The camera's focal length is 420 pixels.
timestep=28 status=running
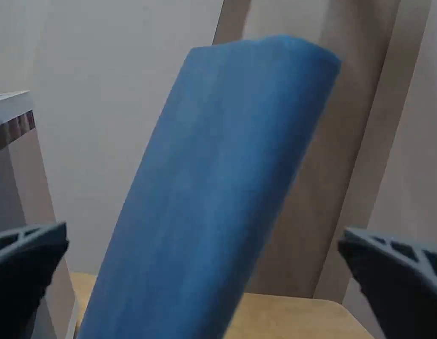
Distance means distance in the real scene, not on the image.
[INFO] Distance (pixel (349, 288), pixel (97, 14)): 1.37 meters
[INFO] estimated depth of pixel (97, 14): 1.11 meters
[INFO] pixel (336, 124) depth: 1.67 meters
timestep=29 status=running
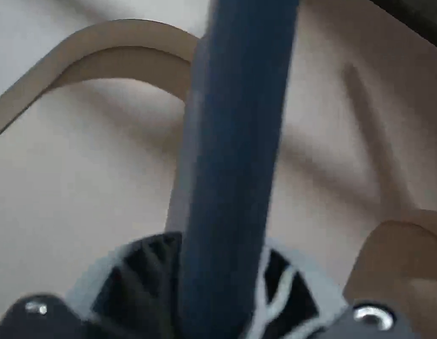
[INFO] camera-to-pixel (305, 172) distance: 1.49 meters
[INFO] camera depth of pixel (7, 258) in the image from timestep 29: 1.32 meters
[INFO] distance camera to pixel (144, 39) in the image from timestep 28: 1.17 meters
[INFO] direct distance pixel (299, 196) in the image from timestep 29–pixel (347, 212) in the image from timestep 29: 0.19 meters
